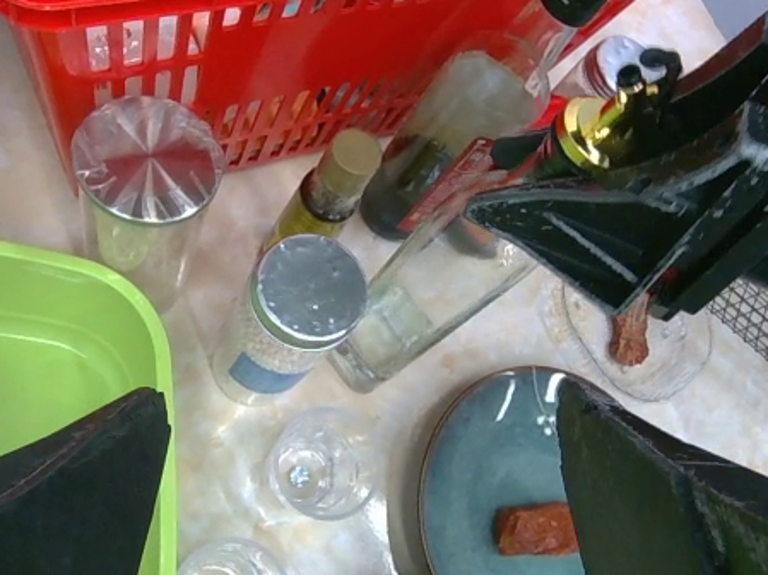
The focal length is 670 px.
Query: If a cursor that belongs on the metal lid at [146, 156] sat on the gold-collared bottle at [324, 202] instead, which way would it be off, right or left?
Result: Right
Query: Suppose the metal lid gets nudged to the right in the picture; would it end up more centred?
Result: Yes
